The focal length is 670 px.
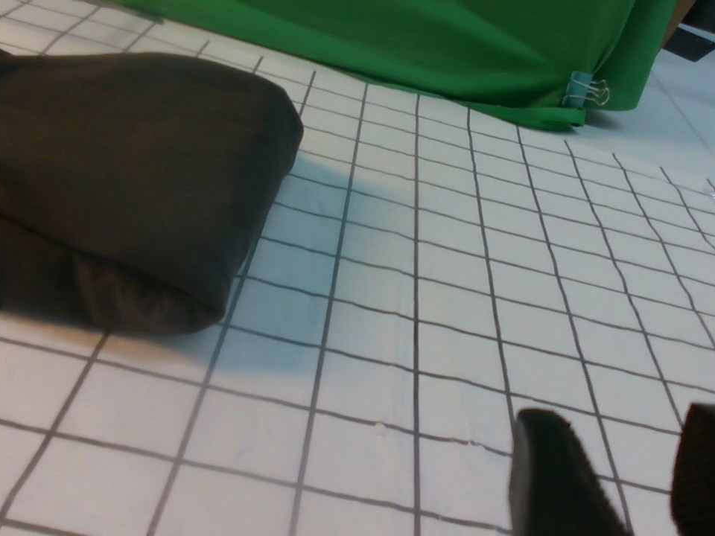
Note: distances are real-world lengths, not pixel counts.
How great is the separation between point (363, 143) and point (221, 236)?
23.8 cm

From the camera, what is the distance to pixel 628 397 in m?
0.358

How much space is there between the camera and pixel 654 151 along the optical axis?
0.664 metres

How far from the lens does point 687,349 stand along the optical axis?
1.330ft

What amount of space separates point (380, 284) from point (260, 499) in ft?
0.517

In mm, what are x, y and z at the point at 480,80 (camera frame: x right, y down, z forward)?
(115, -176, 635)

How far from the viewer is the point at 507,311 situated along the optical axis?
395 millimetres

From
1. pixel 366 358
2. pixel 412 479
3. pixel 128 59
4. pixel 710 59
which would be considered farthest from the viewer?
pixel 710 59

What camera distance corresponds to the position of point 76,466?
256 millimetres

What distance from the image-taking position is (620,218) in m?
0.529

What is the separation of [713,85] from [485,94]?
46.1 cm

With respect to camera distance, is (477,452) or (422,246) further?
(422,246)

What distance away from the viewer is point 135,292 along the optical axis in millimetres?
294

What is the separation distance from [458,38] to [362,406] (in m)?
0.420

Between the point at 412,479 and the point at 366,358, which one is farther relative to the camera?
the point at 366,358

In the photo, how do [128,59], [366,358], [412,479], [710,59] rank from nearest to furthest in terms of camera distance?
[412,479] → [366,358] → [128,59] → [710,59]

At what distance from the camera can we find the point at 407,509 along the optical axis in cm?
27.2

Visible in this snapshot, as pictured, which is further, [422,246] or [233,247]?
[422,246]

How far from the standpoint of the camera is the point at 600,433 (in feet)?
1.086

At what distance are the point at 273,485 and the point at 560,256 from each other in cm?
27.5

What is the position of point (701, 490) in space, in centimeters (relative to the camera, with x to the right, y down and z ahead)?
(5.6, 3.6, 10.8)

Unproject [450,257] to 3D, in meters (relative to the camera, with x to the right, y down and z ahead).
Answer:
(0.059, -0.007, 0.427)

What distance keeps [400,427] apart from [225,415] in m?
0.078
